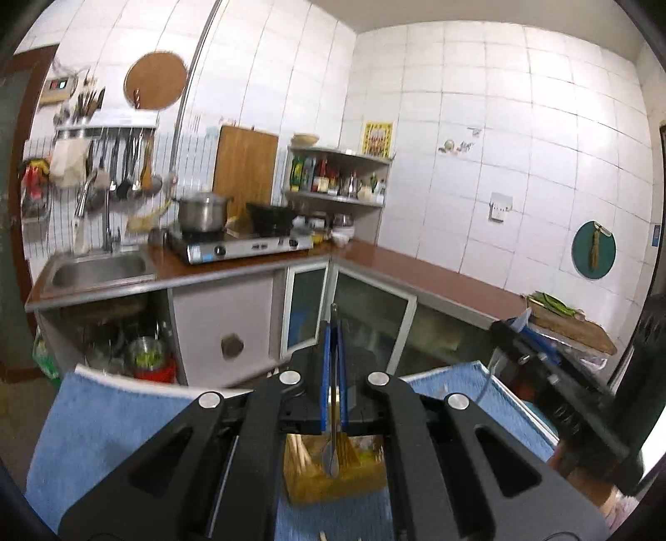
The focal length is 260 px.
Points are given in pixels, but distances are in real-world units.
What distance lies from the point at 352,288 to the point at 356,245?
0.482 metres

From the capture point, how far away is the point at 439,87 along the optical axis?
139.6 centimetres

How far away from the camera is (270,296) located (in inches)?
51.73

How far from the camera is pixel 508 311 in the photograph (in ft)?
3.321

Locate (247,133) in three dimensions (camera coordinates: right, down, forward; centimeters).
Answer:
(-53.0, -82.1, 139.1)

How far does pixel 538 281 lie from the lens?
47.32 inches

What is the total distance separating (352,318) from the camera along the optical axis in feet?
4.862

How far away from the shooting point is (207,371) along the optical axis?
1.098 metres

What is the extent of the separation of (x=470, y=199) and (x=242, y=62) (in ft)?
5.547

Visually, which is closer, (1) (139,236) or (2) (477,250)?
(1) (139,236)

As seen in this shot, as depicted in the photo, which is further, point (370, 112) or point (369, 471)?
point (370, 112)

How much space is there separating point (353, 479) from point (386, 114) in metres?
2.092

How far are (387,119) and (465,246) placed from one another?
1112 millimetres

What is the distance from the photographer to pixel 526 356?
12.2 centimetres

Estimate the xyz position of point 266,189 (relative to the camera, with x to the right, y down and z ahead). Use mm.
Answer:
(-444, -509, 1641)

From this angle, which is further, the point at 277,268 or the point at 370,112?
the point at 370,112

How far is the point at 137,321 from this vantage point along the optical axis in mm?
1048
